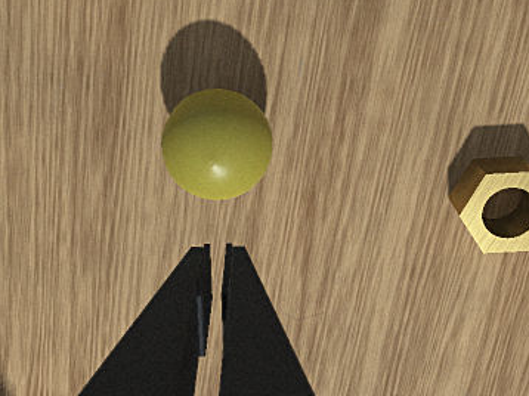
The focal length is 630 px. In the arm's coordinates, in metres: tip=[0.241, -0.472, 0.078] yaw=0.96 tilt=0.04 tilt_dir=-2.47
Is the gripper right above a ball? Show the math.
Ball: pixel (216, 144)
Where the gripper would land: (237, 171)
Error right in the image ≈ -0.007 m
Error up in the image ≈ 0.010 m
Image right, in the arm's axes = (cos(yaw), sin(yaw)) = (cos(0.96), sin(0.96)) = (0.574, 0.819)
Image up, in the arm's axes = (-sin(yaw), cos(yaw)) = (-0.819, 0.574)
Move = error right × image right + error up × image up = -0.007 × (0.574, 0.819) + 0.010 × (-0.819, 0.574) = (-0.012, 0.000) m
New position = tip + move = (0.241, -0.472) + (-0.012, 0.000) = (0.229, -0.472) m
Distance to move = √((-0.012)² + 0.000²) = 0.012 m
Lined up (within 0.02 m)? 0.012 < 0.02, so yes
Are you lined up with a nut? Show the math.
Nut: pixel (514, 223)
Where the gripper would land: (237, 171)
Error right in the image ≈ 0.105 m
Error up in the image ≈ -0.034 m
Image right, in the arm's axes = (cos(yaw), sin(yaw)) = (cos(0.96), sin(0.96)) = (0.574, 0.819)
Image up, in the arm's axes = (-sin(yaw), cos(yaw)) = (-0.819, 0.574)
Move = error right × image right + error up × image up = 0.105 × (0.574, 0.819) + (-0.034) × (-0.819, 0.574) = (0.088, 0.066) m
New position = tip + move = (0.241, -0.472) + (0.088, 0.066) = (0.329, -0.406) m
Distance to move = √(0.088² + 0.066²) = 0.110 m
Lined up (within 0.02 m)? 0.110 ≥ 0.02, so no
